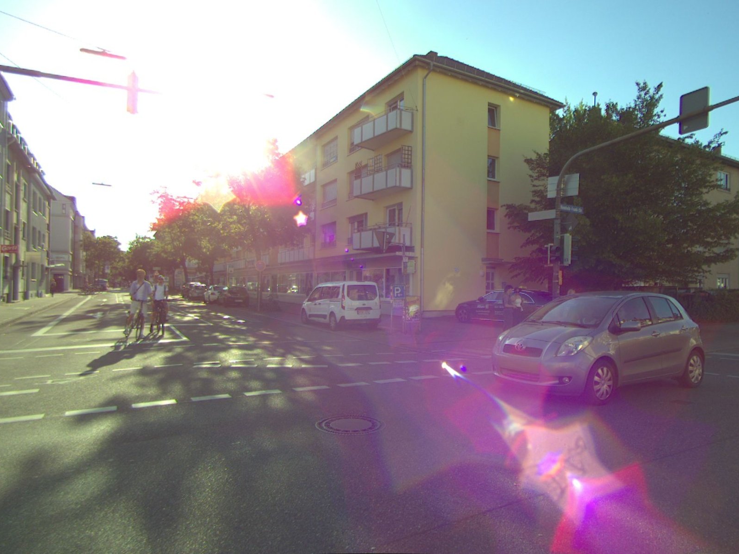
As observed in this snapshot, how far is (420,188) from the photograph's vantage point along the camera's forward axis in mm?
22354

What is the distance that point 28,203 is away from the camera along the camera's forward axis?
36720mm

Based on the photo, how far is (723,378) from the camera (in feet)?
24.4

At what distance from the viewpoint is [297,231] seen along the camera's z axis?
33.1 metres

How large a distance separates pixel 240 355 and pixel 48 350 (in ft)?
14.5

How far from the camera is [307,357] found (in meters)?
9.22

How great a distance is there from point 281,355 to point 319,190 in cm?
2474

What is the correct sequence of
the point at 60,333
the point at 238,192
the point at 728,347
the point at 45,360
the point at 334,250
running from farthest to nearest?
the point at 334,250 > the point at 238,192 > the point at 60,333 > the point at 728,347 > the point at 45,360

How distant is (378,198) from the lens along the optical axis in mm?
25250

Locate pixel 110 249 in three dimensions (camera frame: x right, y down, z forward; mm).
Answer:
(-44442, -4596, 78790)

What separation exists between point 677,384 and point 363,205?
21.0 m

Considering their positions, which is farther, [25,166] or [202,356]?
[25,166]

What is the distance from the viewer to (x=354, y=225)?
28.4 metres

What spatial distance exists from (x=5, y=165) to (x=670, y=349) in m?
37.3

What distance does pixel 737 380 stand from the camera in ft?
23.9

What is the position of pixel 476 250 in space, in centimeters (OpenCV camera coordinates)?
(574, -137, 2419)

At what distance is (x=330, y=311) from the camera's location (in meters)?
16.9

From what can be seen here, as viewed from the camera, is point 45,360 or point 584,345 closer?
point 584,345

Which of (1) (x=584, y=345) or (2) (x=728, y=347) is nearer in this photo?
(1) (x=584, y=345)

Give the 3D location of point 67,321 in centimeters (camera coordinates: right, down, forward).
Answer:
(-1098, 153, 1671)

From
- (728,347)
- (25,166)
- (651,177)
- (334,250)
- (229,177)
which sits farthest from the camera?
(25,166)

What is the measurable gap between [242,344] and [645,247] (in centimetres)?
1607

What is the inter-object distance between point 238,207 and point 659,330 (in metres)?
24.0
